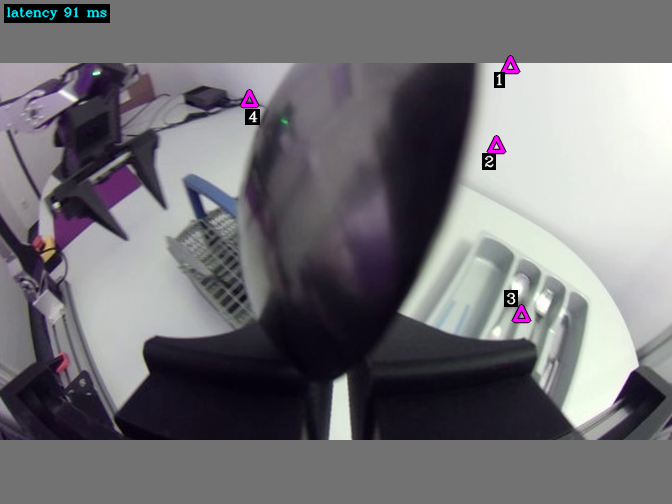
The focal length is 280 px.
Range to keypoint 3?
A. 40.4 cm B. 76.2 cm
A. 40.4 cm
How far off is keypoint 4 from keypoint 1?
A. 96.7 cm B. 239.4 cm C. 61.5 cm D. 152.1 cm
A. 96.7 cm
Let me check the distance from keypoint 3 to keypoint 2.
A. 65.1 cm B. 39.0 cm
B. 39.0 cm
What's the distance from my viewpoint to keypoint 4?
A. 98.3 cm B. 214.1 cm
A. 98.3 cm
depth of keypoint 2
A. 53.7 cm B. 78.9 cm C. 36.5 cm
A. 53.7 cm
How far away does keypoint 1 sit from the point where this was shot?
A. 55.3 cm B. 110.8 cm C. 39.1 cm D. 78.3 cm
C. 39.1 cm
